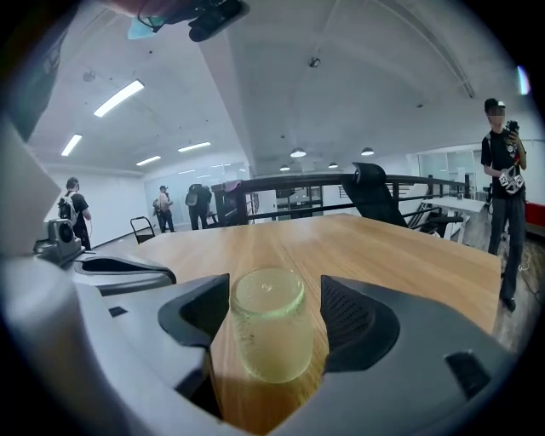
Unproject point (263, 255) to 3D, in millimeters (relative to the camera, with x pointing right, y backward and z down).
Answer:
(-31, -353, 113)

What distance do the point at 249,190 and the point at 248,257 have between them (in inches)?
23.00

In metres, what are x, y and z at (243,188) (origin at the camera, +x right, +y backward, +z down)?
(-0.202, -0.831, -0.181)

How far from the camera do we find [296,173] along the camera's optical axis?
6.637 meters

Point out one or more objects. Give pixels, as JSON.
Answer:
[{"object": "cup", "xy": [269, 335]}]

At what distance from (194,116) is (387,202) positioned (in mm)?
4936

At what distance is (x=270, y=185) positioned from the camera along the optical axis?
85.4 cm

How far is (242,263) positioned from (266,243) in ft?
0.448

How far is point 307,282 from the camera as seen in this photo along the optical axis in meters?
0.224

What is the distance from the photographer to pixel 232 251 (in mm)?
398

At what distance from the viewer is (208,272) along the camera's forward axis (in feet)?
0.920

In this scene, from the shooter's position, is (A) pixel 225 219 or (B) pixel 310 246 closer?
(B) pixel 310 246

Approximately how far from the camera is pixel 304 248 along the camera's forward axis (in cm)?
37.6

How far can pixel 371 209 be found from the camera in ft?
2.358

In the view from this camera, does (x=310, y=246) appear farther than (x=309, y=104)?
No

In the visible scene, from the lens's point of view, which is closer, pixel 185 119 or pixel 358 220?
pixel 358 220

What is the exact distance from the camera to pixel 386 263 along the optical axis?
0.227m

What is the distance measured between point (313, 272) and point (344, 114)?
16.050ft
